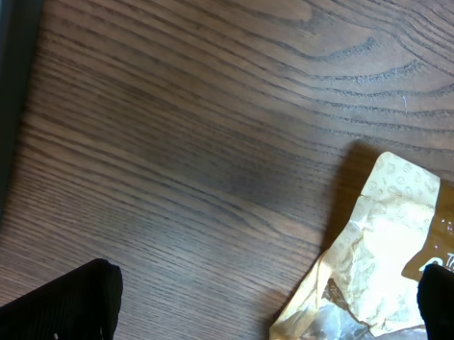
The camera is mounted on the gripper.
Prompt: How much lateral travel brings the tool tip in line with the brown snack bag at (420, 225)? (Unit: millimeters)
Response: Estimate: 86 millimeters to the right.

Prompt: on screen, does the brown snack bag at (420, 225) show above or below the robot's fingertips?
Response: The brown snack bag at (420, 225) appears above the robot's fingertips in the image.

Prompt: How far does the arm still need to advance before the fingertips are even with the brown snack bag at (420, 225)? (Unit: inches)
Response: 2.8 inches.

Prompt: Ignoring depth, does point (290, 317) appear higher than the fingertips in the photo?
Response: No.

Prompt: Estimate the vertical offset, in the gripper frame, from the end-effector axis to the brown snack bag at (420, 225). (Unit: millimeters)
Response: It's 32 millimeters down in the gripper's frame.

